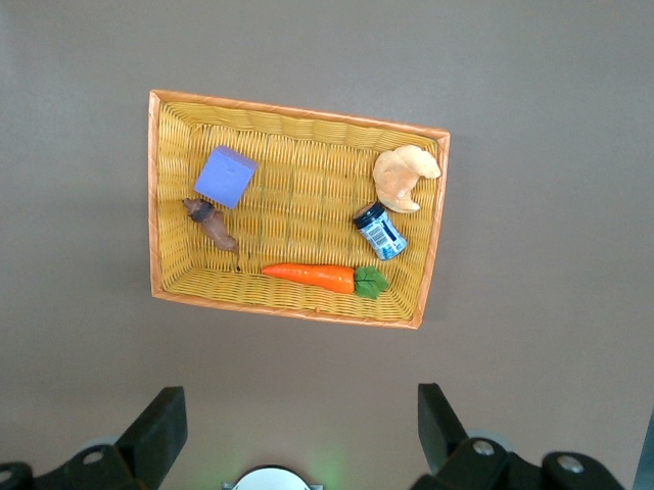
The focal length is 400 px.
Input: How far should the hand move laterally to line up with the blue-labelled can?
Output: Right 77 mm.
Input: How far should the hand move laterally to line up with the carrot at (364, 281)?
Output: Right 67 mm.
Input: From the camera, how far is the blue-labelled can?
Output: About 561 mm.
Input: depth of the carrot at (364, 281)
Output: About 594 mm.
